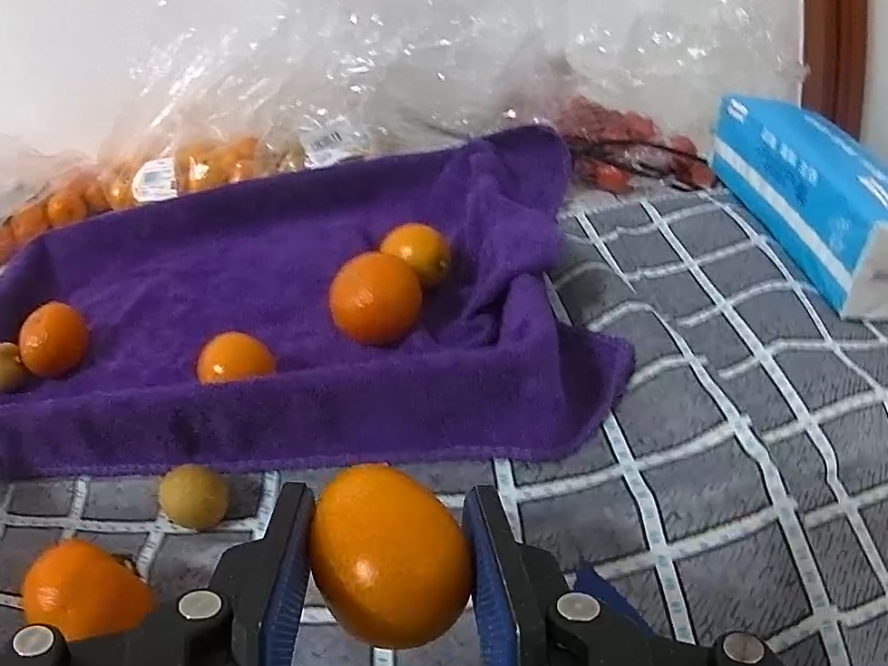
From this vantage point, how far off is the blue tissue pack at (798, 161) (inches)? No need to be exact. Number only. 8
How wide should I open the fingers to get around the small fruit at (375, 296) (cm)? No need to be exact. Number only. 4
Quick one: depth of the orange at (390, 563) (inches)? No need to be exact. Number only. 4
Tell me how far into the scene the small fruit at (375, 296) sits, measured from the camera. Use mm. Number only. 230
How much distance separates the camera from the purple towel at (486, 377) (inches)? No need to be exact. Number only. 7
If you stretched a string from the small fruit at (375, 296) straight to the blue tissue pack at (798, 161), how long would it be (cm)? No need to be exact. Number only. 23
